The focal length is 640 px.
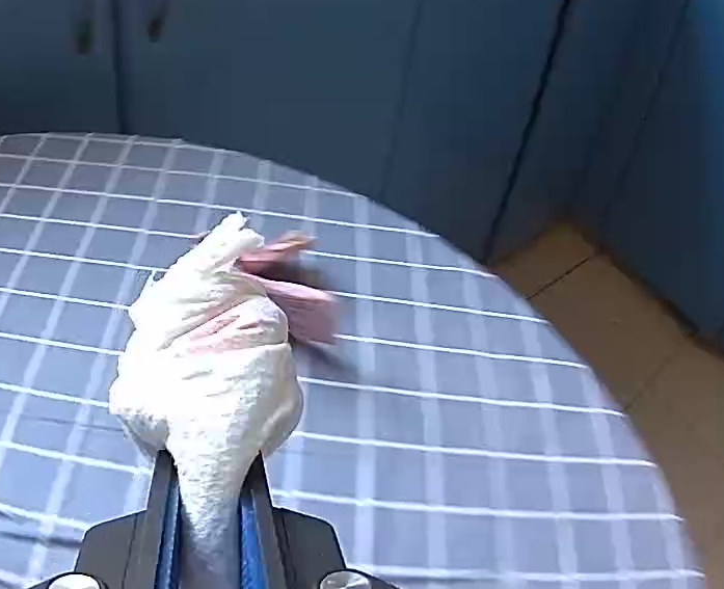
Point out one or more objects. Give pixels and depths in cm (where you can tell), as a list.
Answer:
- crumpled white tissue (208, 375)
- pink wrapper (306, 308): 24.7 cm

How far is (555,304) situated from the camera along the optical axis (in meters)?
1.29

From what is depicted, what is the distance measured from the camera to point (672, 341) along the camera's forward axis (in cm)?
129.5

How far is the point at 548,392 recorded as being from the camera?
0.913 ft

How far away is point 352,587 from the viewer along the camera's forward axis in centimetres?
7.7

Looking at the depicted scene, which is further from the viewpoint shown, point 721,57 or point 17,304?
point 721,57

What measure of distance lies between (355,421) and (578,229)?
4.467ft

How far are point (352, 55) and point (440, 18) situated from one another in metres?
0.15

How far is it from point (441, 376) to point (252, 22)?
1.396 feet

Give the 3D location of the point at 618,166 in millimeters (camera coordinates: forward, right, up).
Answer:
(1337, 588, 279)

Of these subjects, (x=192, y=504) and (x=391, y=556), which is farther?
(x=391, y=556)

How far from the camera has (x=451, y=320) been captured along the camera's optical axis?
298 millimetres

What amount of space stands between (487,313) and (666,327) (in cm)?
119.5

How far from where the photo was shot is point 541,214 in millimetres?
1360

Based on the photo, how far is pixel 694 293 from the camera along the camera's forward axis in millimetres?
1286

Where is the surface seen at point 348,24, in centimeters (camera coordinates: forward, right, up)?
(64.2, -0.4, 28.7)

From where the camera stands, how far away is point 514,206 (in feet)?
4.03

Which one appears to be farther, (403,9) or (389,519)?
(403,9)
